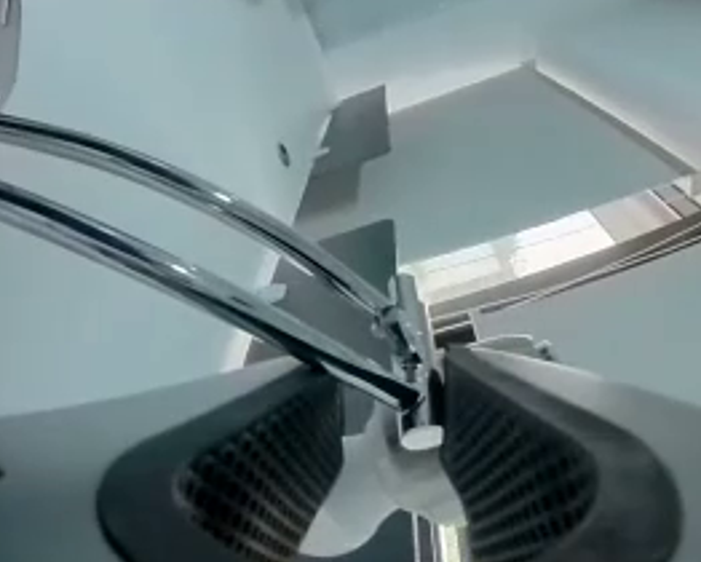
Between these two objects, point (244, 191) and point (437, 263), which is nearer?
point (244, 191)

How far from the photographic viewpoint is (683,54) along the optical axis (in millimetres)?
899

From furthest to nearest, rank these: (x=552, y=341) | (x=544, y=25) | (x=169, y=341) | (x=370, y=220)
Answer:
(x=544, y=25)
(x=370, y=220)
(x=552, y=341)
(x=169, y=341)

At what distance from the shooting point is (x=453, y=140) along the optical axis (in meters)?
1.380

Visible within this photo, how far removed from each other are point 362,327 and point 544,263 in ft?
1.656

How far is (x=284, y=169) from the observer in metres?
1.003

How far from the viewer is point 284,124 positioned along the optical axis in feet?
3.517

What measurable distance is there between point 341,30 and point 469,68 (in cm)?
69.6

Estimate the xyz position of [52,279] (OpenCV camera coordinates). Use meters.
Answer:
(-0.299, 0.015, 0.376)

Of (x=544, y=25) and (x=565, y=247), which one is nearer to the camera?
(x=565, y=247)

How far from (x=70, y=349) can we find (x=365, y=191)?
1051mm

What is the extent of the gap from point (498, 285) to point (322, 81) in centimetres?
120.6

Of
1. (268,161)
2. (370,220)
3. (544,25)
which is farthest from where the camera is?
(544,25)

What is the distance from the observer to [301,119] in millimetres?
1214

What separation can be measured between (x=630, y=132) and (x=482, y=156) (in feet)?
1.550

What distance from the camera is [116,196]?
0.472 m

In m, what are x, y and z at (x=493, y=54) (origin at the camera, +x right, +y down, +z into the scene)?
(0.723, -1.122, 1.733)

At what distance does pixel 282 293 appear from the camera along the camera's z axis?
0.714 m

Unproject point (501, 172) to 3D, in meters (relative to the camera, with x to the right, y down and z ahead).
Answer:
(0.443, -0.304, 1.098)

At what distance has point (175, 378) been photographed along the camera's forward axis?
0.514 metres

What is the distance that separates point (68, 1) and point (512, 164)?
112.2 cm

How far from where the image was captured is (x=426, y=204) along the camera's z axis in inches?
44.04

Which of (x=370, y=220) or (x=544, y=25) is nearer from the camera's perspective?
(x=370, y=220)
